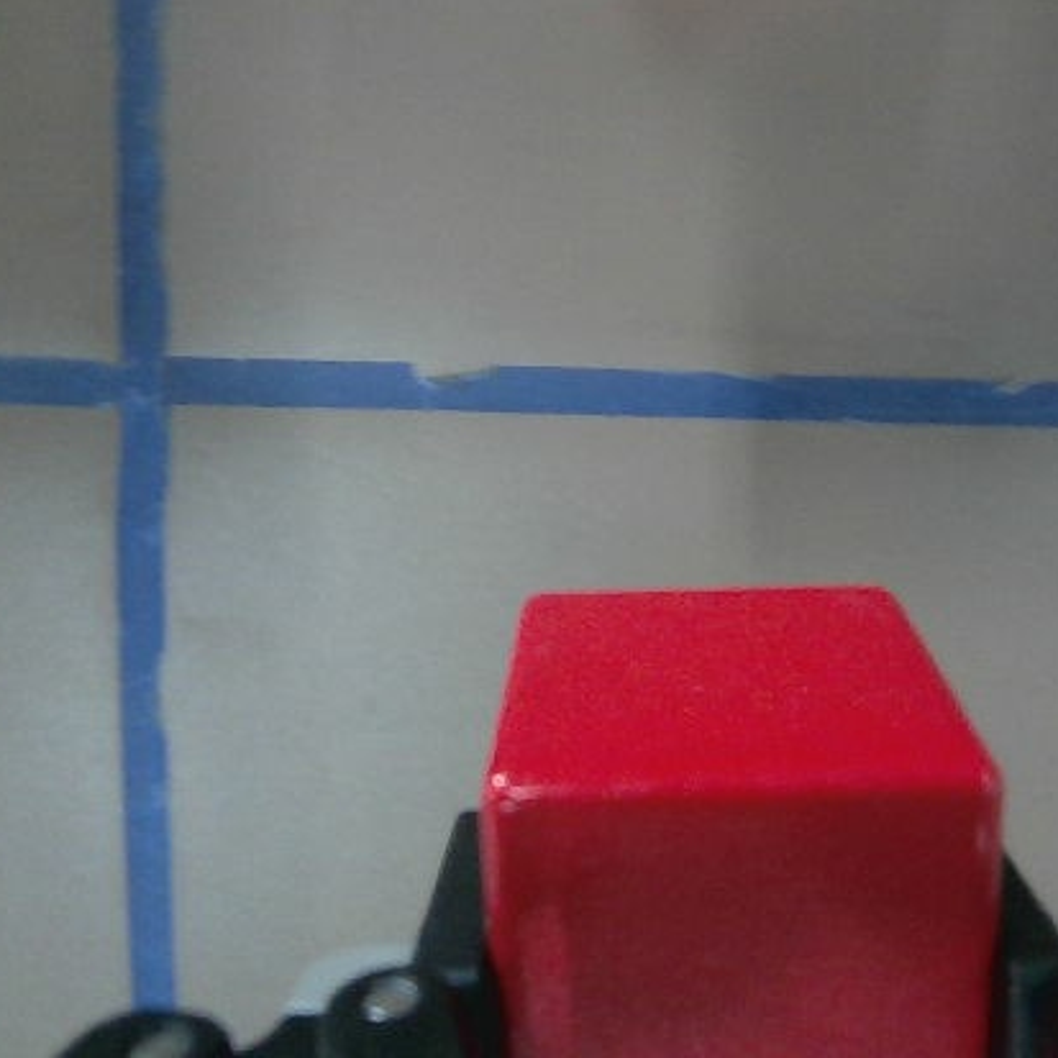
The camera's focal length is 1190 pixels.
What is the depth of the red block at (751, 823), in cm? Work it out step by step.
True size ≈ 4.9 cm
Edge pixels: (482, 823), (997, 823)
Size in the image = 997 − 482 = 515 px
Distance = focal length × true size / size in the image = 1190 × 4.9 / 515 = 11.3 cm
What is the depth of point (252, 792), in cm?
29.9
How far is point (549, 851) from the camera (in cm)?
11.2
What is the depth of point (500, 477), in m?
0.288
